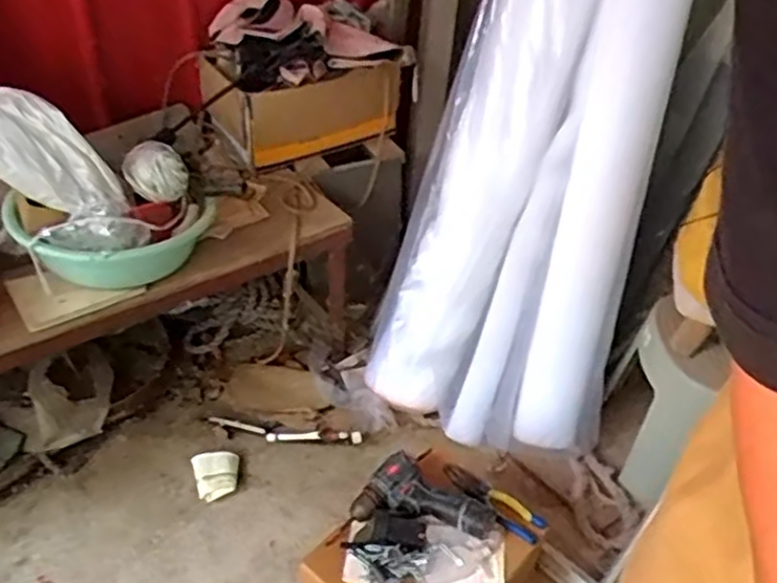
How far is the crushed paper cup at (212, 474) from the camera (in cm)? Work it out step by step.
Opposite edges: (212, 451), (212, 502)
True span ≈ 10.1 cm
Span in the image = 502 − 451 = 51 px
Focal length ≈ 730 px
Distance = focal length × true span ÷ span in the image = 730 × 10.1 ÷ 51 = 144.6 cm
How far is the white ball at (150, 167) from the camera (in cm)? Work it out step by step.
Opposite edges: (121, 171), (188, 171)
True span ≈ 11.8 cm
Span in the image = 188 − 121 = 67 px
Distance = focal length × true span ÷ span in the image = 730 × 11.8 ÷ 67 = 128.6 cm
